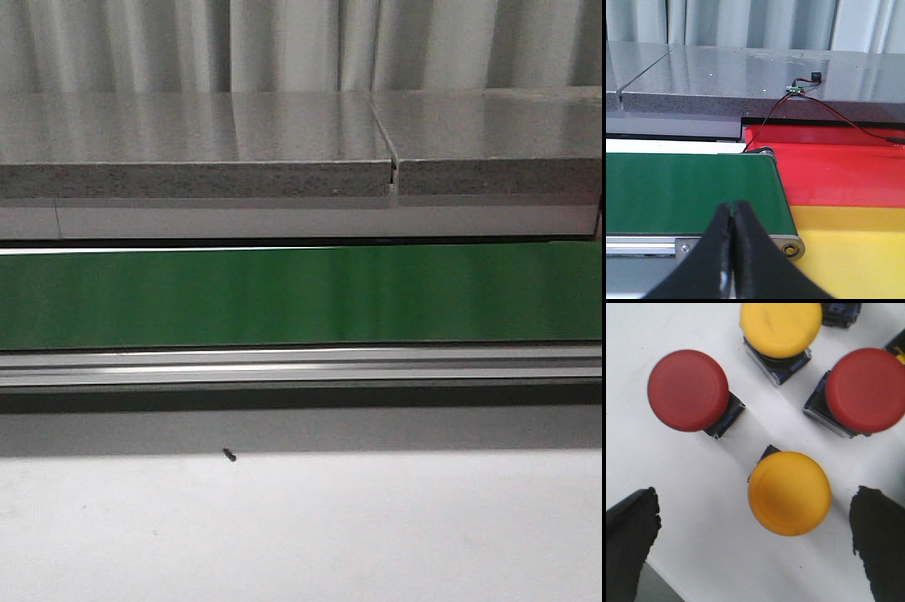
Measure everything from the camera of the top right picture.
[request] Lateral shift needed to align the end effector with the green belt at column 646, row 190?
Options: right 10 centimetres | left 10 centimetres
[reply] left 10 centimetres
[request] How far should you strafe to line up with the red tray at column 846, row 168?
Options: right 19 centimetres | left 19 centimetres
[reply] right 19 centimetres
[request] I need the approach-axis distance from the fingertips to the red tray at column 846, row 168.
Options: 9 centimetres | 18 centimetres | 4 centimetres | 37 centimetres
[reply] 37 centimetres
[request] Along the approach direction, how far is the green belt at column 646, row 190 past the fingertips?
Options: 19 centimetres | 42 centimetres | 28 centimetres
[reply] 19 centimetres
